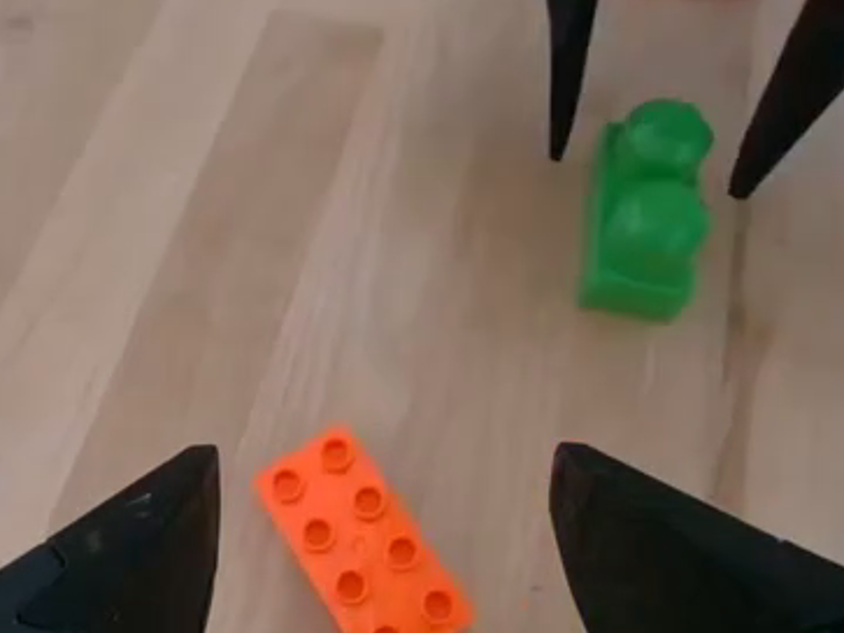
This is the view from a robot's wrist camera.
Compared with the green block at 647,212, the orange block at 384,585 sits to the left in the photo.
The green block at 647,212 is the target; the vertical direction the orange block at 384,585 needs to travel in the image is up.
